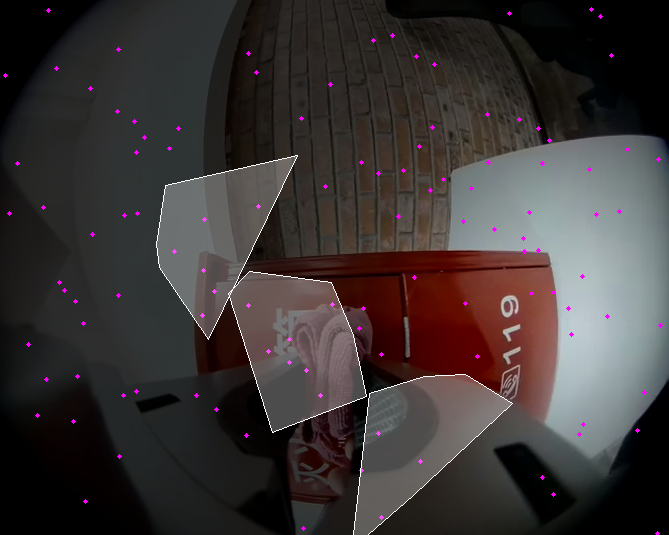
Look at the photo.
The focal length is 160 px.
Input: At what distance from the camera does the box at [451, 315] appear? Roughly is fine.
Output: 13 cm
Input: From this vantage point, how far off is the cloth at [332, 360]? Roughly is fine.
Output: 8 cm
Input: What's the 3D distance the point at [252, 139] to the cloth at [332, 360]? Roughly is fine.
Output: 60 cm
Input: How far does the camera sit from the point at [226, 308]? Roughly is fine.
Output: 14 cm
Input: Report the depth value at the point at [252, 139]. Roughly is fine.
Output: 37 cm
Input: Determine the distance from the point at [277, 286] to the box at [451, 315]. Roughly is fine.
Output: 17 cm
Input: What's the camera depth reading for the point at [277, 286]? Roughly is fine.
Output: 14 cm
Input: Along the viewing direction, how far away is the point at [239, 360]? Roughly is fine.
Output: 13 cm
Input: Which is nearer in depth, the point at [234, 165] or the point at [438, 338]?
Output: the point at [438, 338]
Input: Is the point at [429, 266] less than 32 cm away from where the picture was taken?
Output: yes
